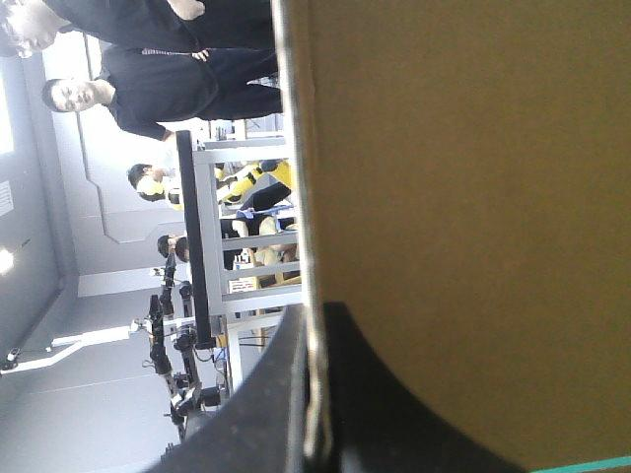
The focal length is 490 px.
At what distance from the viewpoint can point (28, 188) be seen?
4323mm

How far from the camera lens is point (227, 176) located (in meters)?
3.563

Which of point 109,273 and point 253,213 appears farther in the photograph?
point 109,273

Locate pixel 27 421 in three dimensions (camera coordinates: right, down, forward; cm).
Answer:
(-196.4, 144.6, 339.9)

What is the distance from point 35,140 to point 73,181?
0.479m

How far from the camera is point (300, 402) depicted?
0.253 feet

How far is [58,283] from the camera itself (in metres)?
4.779

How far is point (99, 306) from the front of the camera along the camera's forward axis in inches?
187.57

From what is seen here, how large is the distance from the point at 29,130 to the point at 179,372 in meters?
3.516

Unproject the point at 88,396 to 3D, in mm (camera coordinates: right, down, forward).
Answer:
(-1644, 1360, 3626)

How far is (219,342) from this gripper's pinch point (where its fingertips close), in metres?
1.862

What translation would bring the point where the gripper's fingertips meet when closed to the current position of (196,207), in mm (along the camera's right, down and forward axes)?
(-389, -48, 1523)

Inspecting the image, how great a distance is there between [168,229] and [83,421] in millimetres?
2030

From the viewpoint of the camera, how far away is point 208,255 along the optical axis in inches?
66.55

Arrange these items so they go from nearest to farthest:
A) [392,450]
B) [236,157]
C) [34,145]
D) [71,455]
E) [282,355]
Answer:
[392,450] → [282,355] → [236,157] → [71,455] → [34,145]

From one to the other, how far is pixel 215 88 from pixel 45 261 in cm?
303.7

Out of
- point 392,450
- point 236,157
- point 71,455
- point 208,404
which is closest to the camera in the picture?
point 392,450

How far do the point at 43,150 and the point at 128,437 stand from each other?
2.662 meters

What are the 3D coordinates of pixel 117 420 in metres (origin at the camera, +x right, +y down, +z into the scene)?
(-1.345, 1.447, 3.419)

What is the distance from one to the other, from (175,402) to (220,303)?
424 millimetres

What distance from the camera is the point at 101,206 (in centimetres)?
475.3

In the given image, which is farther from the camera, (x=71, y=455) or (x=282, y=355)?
(x=71, y=455)

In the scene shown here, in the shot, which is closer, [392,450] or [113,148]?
[392,450]

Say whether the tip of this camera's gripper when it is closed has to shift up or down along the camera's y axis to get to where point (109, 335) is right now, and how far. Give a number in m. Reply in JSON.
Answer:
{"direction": "down", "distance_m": 0.480}

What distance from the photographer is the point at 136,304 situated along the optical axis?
15.698ft

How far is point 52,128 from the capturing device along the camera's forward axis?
4.452 m

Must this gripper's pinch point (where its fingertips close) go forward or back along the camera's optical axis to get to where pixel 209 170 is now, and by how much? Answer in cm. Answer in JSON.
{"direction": "forward", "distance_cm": 152.1}
